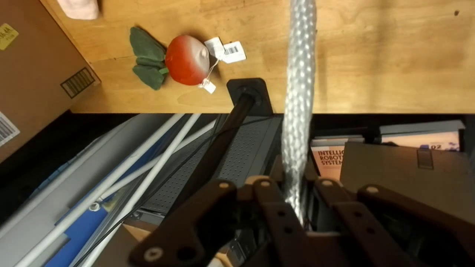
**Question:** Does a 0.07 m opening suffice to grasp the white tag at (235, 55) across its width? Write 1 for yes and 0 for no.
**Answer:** 1

